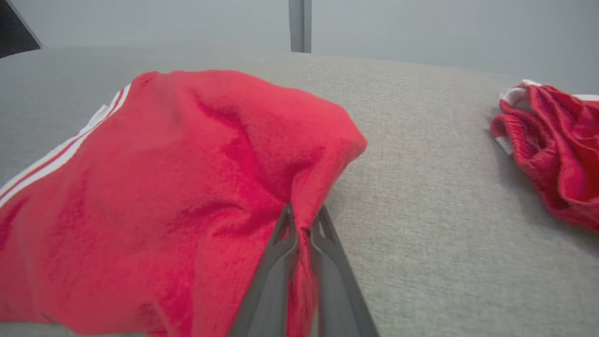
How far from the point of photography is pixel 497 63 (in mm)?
497

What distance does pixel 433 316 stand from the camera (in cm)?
10.8

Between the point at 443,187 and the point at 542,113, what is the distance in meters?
0.09

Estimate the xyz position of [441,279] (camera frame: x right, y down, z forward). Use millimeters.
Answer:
(74, 48, 118)

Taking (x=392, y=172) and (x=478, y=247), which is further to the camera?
(x=392, y=172)

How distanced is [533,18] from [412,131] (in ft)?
1.71

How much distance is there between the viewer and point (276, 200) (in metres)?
0.12

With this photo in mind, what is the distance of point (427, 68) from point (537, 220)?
8.52 inches

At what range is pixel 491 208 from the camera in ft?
0.47

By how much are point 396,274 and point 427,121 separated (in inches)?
5.72

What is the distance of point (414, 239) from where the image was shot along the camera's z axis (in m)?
0.13

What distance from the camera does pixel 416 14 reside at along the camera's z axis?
0.48 meters

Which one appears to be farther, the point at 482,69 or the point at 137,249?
the point at 482,69

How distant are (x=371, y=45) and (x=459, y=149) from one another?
48.4 centimetres

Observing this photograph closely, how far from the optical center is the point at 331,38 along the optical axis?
562 millimetres

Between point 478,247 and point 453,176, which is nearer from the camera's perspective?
point 478,247

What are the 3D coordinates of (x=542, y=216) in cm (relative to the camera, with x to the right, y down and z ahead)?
(15.6, 1.9, 14.1)

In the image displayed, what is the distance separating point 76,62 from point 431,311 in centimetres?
50.6

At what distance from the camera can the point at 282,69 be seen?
10.69 inches

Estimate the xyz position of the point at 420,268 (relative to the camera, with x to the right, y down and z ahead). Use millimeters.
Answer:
(65, 43, 121)

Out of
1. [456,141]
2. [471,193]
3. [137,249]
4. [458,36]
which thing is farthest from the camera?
[458,36]

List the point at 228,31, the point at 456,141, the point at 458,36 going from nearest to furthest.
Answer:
the point at 456,141, the point at 458,36, the point at 228,31

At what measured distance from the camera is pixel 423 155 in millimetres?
173
